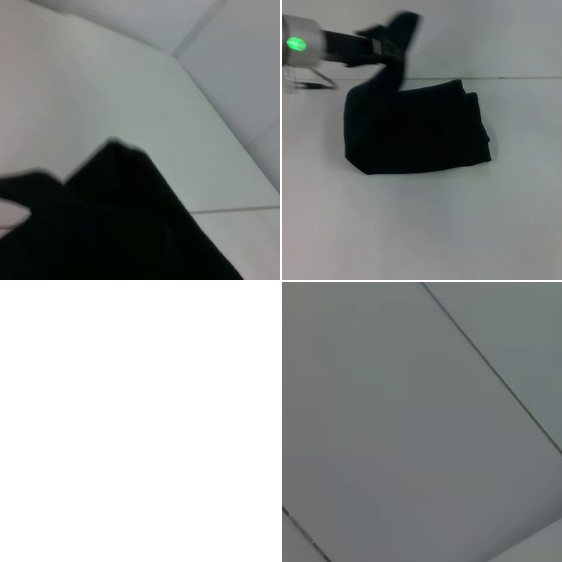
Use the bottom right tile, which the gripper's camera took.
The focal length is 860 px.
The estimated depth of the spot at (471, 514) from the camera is 115cm.
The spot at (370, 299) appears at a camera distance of 107cm.
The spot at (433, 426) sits 111cm from the camera.
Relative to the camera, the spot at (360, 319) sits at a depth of 109cm.
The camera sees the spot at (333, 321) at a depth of 110cm.
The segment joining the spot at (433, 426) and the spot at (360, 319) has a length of 16cm.
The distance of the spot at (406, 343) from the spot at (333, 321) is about 10cm.
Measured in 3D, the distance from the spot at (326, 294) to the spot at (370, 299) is 6cm.
